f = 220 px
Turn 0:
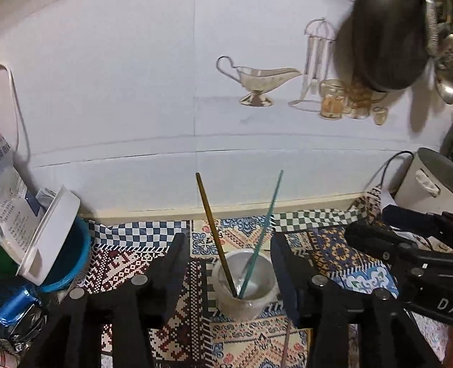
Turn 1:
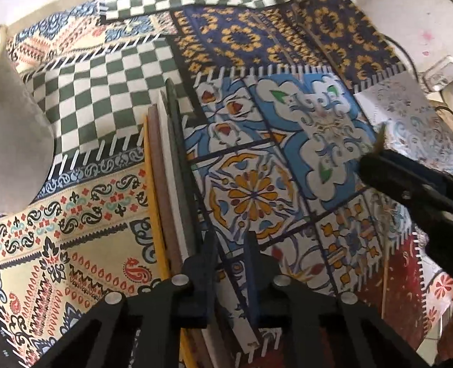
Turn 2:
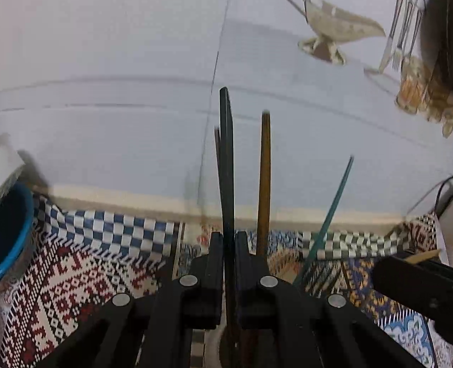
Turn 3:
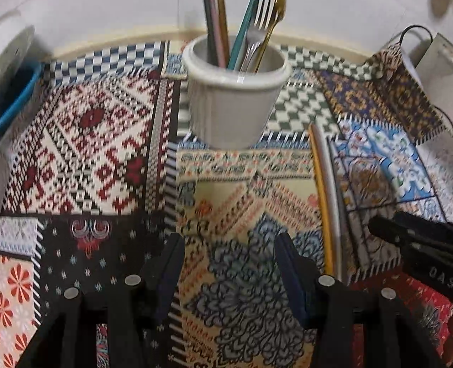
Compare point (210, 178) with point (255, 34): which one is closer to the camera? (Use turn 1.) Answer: point (210, 178)
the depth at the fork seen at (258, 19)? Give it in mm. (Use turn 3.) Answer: 161
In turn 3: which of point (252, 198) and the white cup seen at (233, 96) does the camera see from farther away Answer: point (252, 198)
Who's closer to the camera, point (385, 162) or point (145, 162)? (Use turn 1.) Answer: point (385, 162)
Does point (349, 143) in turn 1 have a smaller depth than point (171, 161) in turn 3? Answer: yes
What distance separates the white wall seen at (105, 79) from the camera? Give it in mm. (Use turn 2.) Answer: 175
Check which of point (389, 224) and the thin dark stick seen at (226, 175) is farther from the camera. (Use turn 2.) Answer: point (389, 224)
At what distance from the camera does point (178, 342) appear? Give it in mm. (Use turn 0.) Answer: 262
